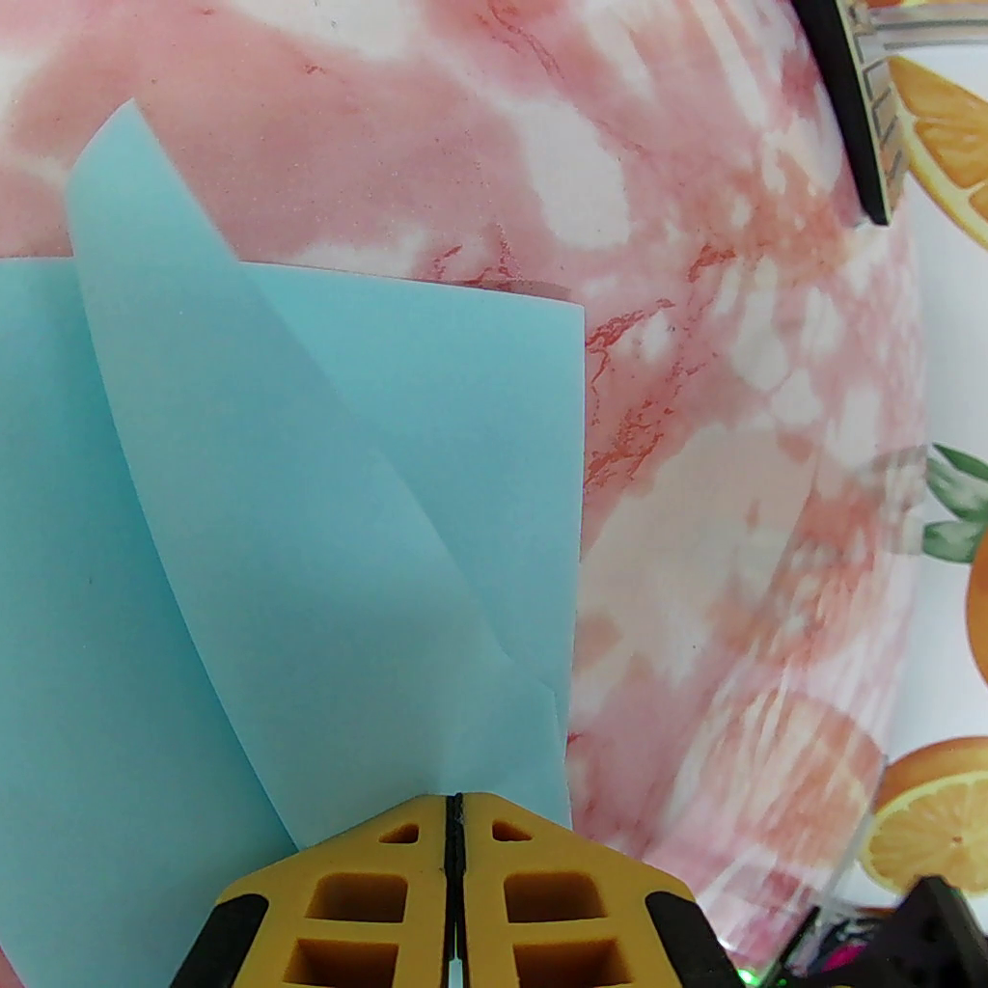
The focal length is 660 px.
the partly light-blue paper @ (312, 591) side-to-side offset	0.4 inches left.
